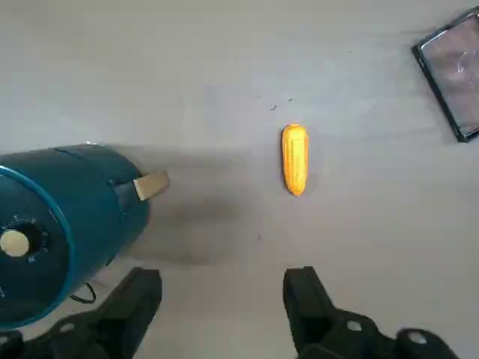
1. If the picture were gradually cropped from its right side, which of the fryer or the tan handle would survive longer?
[1] the fryer
[2] the tan handle
[1]
2. In 'from the camera, the orange-yellow corn is on the ___ of the tan handle', which option is correct, left or right?
[1] left
[2] right
[2]
3. Within the frame, could more equal-width items be lined up side by side to the left of the fryer than to its right?
[1] yes
[2] no
[2]
